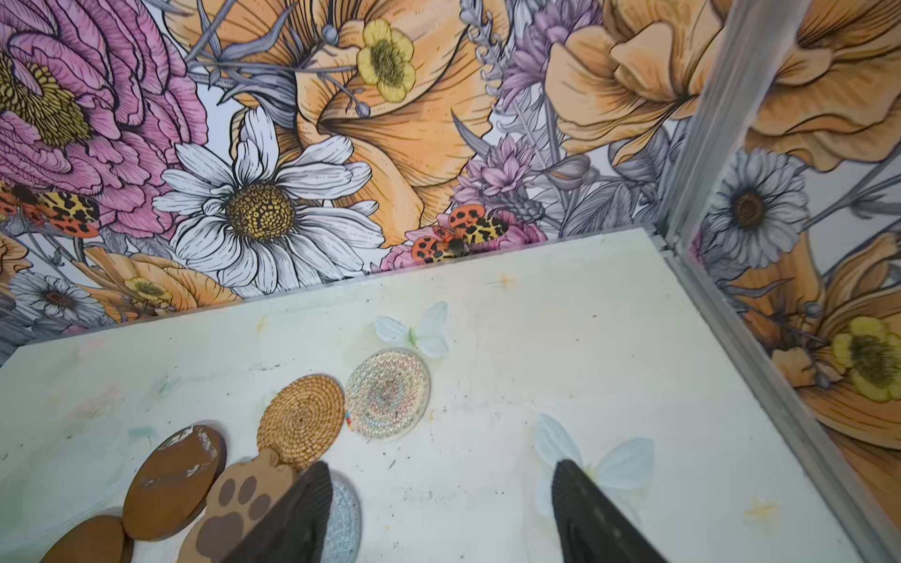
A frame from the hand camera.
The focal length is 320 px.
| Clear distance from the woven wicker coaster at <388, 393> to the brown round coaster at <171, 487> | 0.144 m |
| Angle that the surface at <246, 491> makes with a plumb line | 86 deg |
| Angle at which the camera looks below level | 47 deg |
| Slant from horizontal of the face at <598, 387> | 0 deg |
